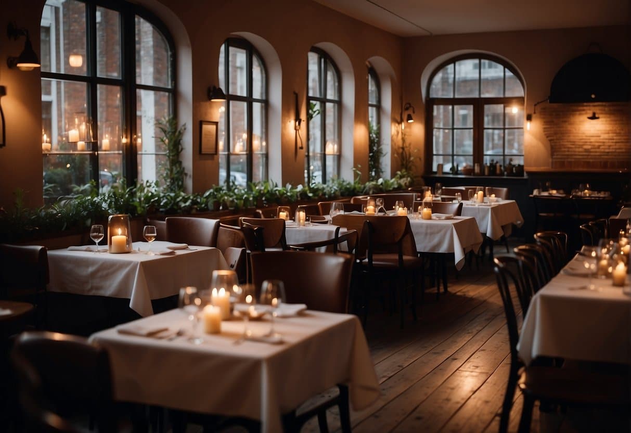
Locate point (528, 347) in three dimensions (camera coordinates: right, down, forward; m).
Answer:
(0.99, 0.61, 3.41)

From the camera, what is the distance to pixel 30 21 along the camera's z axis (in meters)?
5.98

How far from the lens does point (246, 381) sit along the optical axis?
241 cm

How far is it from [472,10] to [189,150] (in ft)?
17.6

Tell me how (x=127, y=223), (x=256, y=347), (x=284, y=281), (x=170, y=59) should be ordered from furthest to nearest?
(x=170, y=59) > (x=127, y=223) > (x=284, y=281) > (x=256, y=347)

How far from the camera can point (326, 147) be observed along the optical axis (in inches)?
452

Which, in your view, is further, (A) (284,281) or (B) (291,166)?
(B) (291,166)

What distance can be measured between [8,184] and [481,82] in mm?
9561

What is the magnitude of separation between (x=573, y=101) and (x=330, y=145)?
432cm

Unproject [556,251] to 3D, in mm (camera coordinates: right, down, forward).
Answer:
(1585, 227, 4828)

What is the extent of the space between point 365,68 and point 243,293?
9792 mm

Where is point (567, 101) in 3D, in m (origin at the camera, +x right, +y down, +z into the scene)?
(4.28, -1.95, 12.50)

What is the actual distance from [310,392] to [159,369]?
54cm

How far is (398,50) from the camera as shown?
13438mm

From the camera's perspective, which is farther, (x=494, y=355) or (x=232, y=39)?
(x=232, y=39)

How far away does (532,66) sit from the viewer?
1277cm

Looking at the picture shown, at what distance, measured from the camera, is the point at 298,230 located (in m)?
6.86

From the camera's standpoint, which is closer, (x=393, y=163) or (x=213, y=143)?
(x=213, y=143)

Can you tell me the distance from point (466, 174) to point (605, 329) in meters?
10.3

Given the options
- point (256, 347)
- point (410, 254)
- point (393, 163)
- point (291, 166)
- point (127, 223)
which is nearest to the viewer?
point (256, 347)

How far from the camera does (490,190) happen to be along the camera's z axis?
10.6 metres

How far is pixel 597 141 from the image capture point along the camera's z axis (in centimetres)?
1261

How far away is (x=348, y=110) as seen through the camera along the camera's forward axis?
39.2 feet
